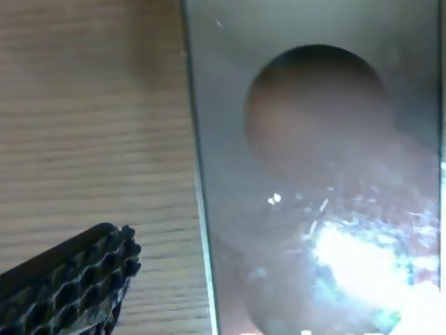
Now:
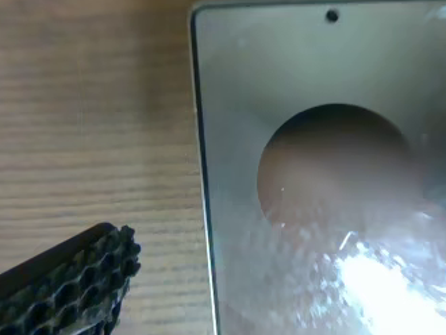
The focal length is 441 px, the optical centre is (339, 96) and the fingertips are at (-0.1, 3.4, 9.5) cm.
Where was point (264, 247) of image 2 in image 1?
[252, 193]
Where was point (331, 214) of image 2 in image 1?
[313, 154]
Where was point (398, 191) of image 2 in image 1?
[373, 129]
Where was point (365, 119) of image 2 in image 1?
[342, 58]
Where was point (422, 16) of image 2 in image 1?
out of view
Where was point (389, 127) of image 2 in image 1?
[364, 66]
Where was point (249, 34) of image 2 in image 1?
out of view
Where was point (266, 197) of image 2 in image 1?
[252, 134]
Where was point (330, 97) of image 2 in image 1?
[309, 39]
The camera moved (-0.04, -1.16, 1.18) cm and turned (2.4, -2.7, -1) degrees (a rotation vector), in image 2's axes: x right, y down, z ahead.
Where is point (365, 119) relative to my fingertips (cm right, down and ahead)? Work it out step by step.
In image 1: (342, 58)
Lens distortion: small
Without the rotation = (342, 58) rotated by (-2.4, 2.7, 1) degrees = (363, 77)
Parallax in y = 77 − 119 = -42 px
Pixels from centre = 77 − 96 = -19 px
Depth = (focal length × move down − pixels from centre × move ahead) / parallax = (441 × (-1.16) − (-19) × 1.18) / (-42) = (-511.56 − (-22.42)) / (-42) = -489.14 / (-42) = 11.6 cm
Right of the camera = (x − centre x) × depth / focal length = (365 − 339) × 11.6 / 441 = 0.7 cm
Down from the camera = (y − centre y) × depth / focal length = (119 − 96) × 11.6 / 441 = 0.6 cm
Offset = (right, down, depth) − fingertips = (0.7, 0.6, 11.6) − (-0.1, 3.4, 9.5) = (0.8, -2.8, 2.1) cm
If I closed now, would that point be between the fingertips? no
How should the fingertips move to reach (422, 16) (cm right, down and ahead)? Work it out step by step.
In image 1: out of view, so can't triangulate
Estimated depth ≈ 11.1 cm
Right of the camera = (x − centre x) × depth / focal length = (422 − 339) × 11.1 / 441 = 2.1 cm
Down from the camera = (y − centre y) × depth / focal length = (16 − 96) × 11.1 / 441 = -2.0 cm
Offset = (right, down, depth) − fingertips = (2.1, -2.0, 11.1) − (-0.1, 3.4, 9.5) = (2.2, -5.4, 1.6) cm
If I closed now, would that point be between the fingertips? no
